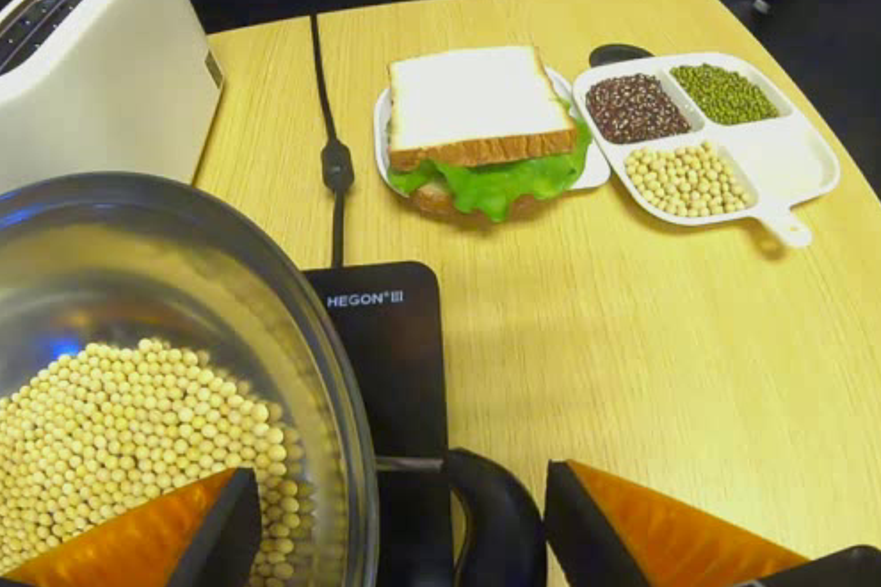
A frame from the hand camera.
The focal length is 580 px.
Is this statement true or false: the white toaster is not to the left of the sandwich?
false

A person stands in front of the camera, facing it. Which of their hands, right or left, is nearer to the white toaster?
right

